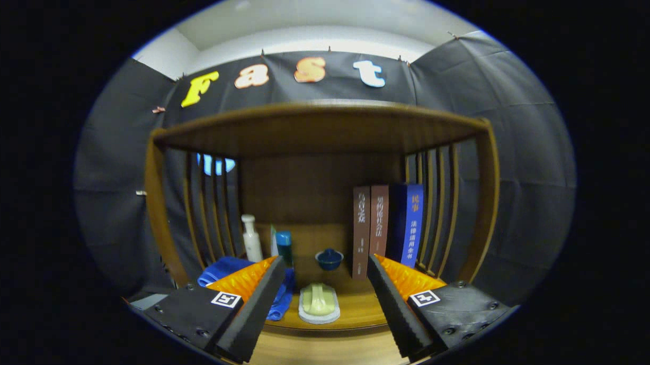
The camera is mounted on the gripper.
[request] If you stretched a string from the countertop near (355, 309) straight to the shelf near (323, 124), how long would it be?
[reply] The straight-line distance between the countertop near (355, 309) and the shelf near (323, 124) is 37.9 cm.
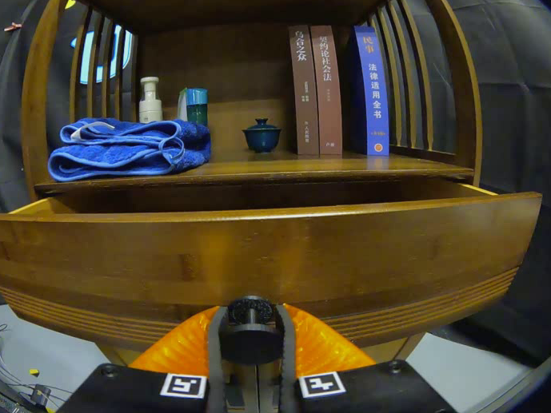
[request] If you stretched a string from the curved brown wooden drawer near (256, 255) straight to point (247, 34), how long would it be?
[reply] The straight-line distance between the curved brown wooden drawer near (256, 255) and point (247, 34) is 58.5 cm.
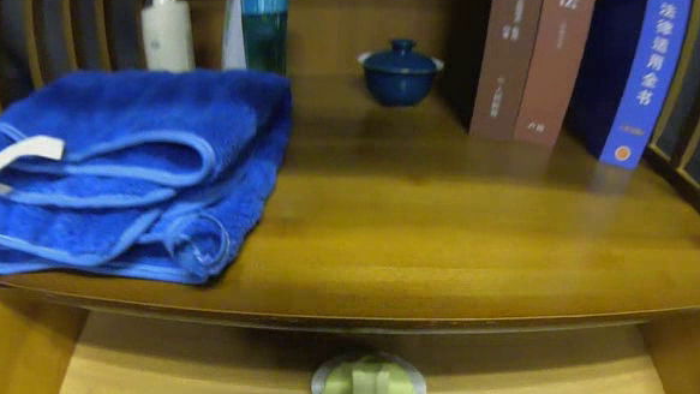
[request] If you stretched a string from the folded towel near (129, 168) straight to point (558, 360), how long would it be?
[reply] The straight-line distance between the folded towel near (129, 168) and point (558, 360) is 31.0 cm.
